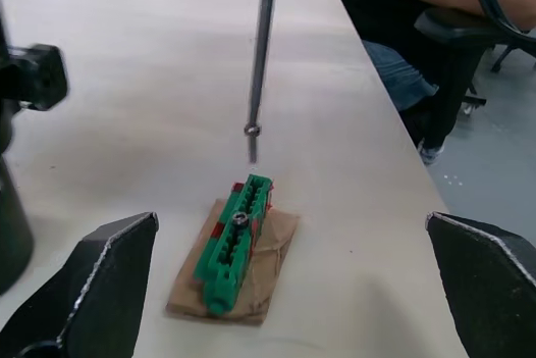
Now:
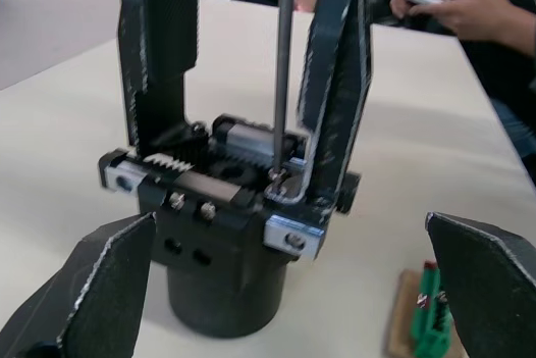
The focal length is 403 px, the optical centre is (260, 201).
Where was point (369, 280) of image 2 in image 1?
[164, 218]
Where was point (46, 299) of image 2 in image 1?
on the gripper
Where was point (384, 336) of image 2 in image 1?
[168, 284]
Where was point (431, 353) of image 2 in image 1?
[218, 295]
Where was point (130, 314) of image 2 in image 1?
on the gripper
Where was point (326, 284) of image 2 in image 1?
hidden
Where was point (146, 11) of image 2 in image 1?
out of view
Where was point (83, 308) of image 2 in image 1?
on the gripper
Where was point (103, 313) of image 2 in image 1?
on the gripper
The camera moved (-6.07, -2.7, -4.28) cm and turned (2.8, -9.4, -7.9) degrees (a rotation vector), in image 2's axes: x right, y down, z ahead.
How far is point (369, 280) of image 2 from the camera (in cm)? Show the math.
Same point in image 1: (164, 218)
Lens distortion: small
Without the rotation = (164, 218) rotated by (-2.8, 9.4, 7.9) degrees = (229, 229)
Parallax in x = 229 - 369 = -140 px
Pixels from centre = 229 - 260 = -31 px
Depth = (focal length * move right - pixels from centre * move ahead) / parallax = (403 * (-6.07) - (-31) * (-4.28)) / (-140) = (-2446.21 - 132.68) / (-140) = -2578.89 / (-140) = 18.4 cm
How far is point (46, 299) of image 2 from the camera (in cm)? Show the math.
Same point in image 1: it moves with the camera, so can't triangulate
Depth ~ 6.3 cm
